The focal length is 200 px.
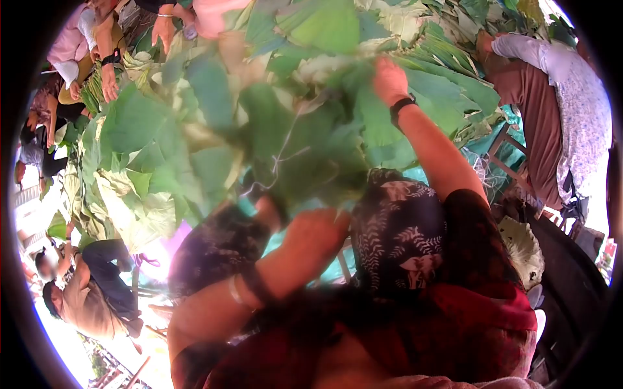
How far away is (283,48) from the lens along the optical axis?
1.773 ft

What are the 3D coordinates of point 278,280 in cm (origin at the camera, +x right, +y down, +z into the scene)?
(-5.0, 10.6, 22.5)

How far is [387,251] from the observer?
20.9 cm

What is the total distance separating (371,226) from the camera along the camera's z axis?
0.225 metres

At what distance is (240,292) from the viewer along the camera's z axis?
0.227 metres

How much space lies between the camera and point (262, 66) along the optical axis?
547mm

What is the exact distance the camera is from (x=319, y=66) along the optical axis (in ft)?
1.832

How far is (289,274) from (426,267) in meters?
0.163

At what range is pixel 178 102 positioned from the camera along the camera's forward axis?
1.643 feet

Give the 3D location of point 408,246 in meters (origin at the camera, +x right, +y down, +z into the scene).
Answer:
(0.096, 0.057, 0.194)

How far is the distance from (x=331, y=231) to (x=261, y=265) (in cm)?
10.4

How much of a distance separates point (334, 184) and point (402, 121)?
329 mm

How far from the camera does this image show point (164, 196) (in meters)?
0.607

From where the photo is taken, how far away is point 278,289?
22.8 centimetres

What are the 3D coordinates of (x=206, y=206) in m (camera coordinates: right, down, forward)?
(-0.418, 0.048, 0.656)
